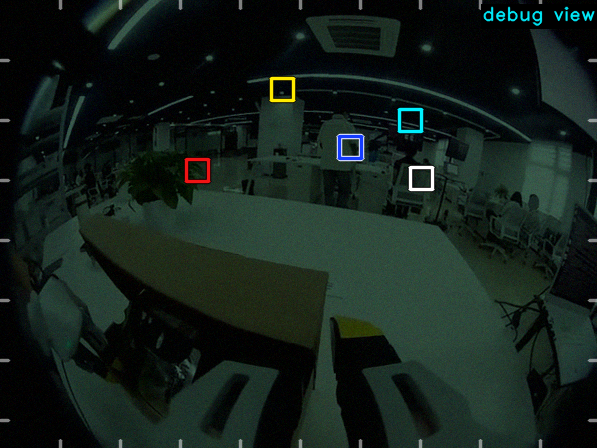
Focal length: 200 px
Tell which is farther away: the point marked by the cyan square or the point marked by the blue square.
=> the point marked by the cyan square
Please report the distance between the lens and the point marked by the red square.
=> approximately 0.62 m
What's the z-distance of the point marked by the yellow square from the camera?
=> approximately 4.28 m
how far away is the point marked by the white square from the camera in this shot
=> approximately 2.26 m
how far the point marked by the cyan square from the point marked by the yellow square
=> approximately 4.13 m
